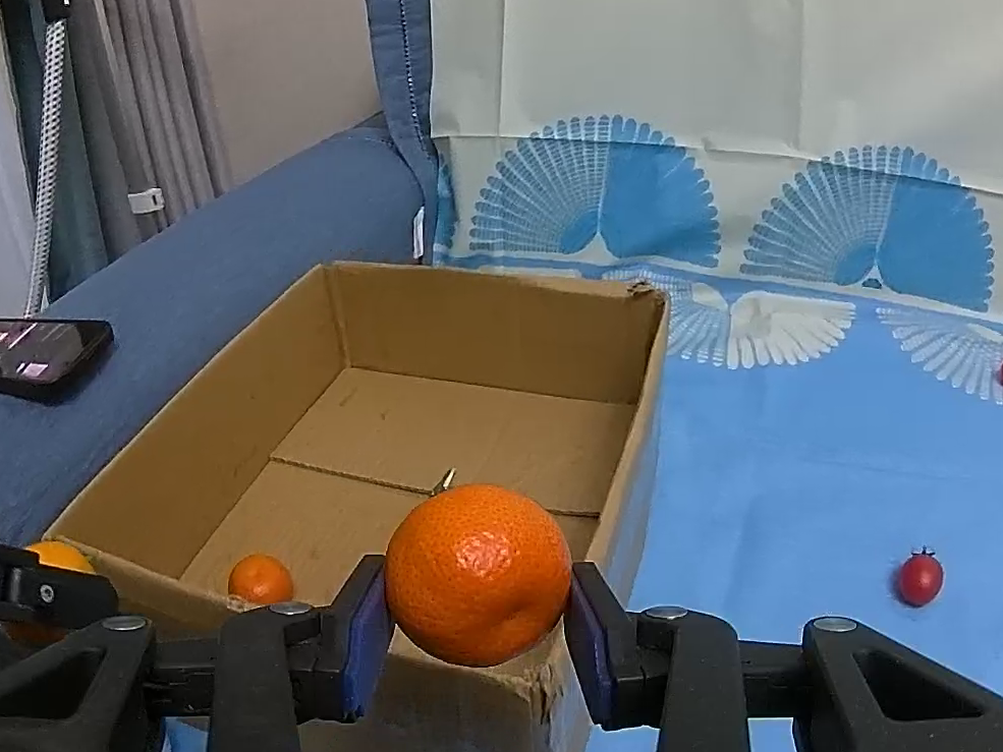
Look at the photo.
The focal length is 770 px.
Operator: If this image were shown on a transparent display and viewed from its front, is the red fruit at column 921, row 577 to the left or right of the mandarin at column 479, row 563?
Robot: Right
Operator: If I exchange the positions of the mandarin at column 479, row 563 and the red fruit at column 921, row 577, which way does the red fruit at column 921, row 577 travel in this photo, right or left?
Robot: Left
